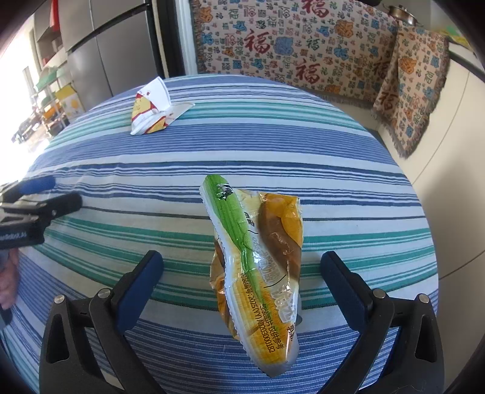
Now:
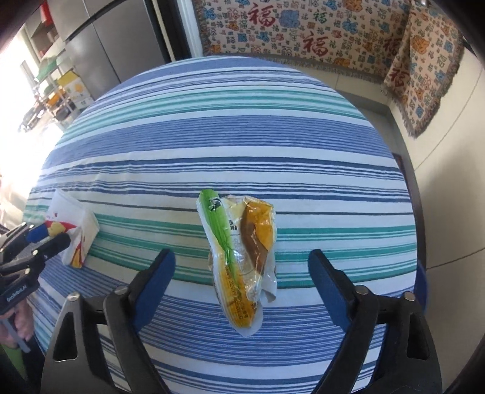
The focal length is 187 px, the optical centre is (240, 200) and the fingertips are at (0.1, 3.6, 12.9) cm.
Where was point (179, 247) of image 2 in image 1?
[170, 261]
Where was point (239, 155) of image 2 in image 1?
[243, 159]
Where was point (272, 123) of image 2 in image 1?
[277, 131]
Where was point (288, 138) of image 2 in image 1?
[294, 145]
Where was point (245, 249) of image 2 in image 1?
[267, 251]
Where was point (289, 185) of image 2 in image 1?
[301, 190]
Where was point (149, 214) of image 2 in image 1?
[134, 221]
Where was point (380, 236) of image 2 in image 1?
[401, 241]
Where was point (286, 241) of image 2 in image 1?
[305, 251]
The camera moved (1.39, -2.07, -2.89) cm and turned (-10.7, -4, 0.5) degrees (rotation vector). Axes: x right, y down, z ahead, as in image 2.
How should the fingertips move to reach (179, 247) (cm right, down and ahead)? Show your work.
Same point in image 1: (170, 261)
Lens distortion: small
Without the rotation = (170, 261) rotated by (10.7, 4, -0.5) degrees = (187, 224)
Shift in y = 224 − 247 = -23 px
Pixels from centre = 224 − 200 = 24 px
Depth = (focal length × move down − pixels from centre × move ahead) ÷ shift = (187 × (-2.07) − 24 × (-2.89)) ÷ (-23) = (-387.09 − (-69.36)) ÷ (-23) = -317.73 ÷ (-23) = 13.8 cm
Right of the camera ≈ -4.9 cm
Down from the camera ≈ 3.7 cm
Offset = (right, down, depth) − fingertips = (-4.9, 3.7, 13.8) − (0.1, 3.6, 12.9) = (-5.0, 0.1, 0.9) cm
Between the fingers? maybe
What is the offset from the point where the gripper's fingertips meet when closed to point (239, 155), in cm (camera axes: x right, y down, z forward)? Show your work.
Same point in image 1: (243, 159)
Lens distortion: small
Without the rotation = (243, 159) rotated by (10.7, 4, -0.5) degrees = (256, 120)
Shift in y = 120 − 155 = -35 px
Pixels from centre = 120 − 200 = -80 px
Depth = (focal length × move down − pixels from centre × move ahead) ÷ shift = (187 × (-2.07) − (-80) × (-2.89)) ÷ (-35) = (-387.09 − 231.2) ÷ (-35) = -618.29 ÷ (-35) = 17.7 cm
Right of the camera = (x − centre x) × depth ÷ focal length = (239 − 240) × 17.7 ÷ 187 = -0.1 cm
Down from the camera = (y − centre y) × depth ÷ focal length = (155 − 200) × 17.7 ÷ 187 = -4.3 cm
Offset = (right, down, depth) − fingertips = (-0.1, -4.3, 17.7) − (0.1, 3.6, 12.9) = (-0.2, -7.9, 4.8) cm
Between the fingers? no
